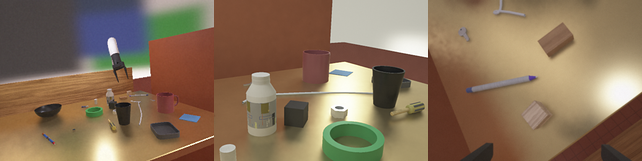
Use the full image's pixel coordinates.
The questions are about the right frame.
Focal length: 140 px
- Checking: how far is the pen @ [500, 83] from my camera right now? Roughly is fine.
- Roughly 254 mm
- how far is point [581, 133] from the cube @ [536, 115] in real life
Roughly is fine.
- Roughly 69 mm
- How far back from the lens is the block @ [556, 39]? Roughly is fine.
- Roughly 227 mm
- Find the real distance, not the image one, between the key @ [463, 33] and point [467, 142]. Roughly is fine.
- Roughly 222 mm
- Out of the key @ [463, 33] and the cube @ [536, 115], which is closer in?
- The cube
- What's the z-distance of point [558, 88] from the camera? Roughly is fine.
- Roughly 225 mm
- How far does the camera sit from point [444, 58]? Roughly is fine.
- Roughly 335 mm
